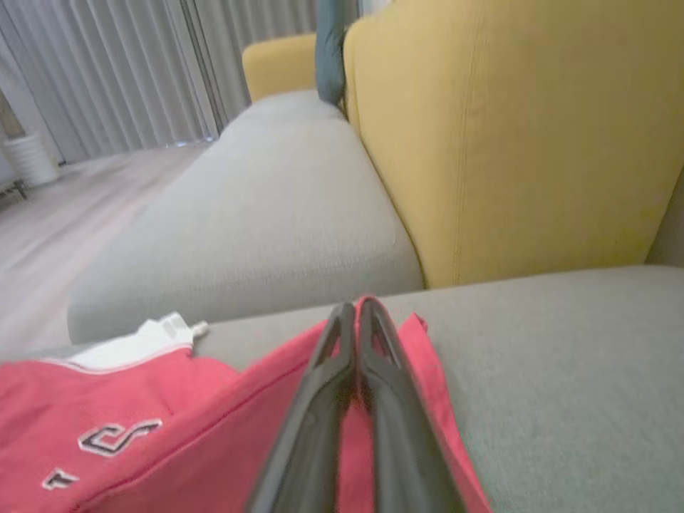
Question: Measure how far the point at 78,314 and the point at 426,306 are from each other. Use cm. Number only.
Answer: 50.8

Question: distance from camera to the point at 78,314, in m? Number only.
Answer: 0.520

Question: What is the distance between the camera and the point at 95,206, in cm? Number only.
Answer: 209.7

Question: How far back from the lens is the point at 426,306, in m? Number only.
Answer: 0.344

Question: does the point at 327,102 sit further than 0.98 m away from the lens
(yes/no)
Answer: yes

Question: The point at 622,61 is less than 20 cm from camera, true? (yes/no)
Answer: no

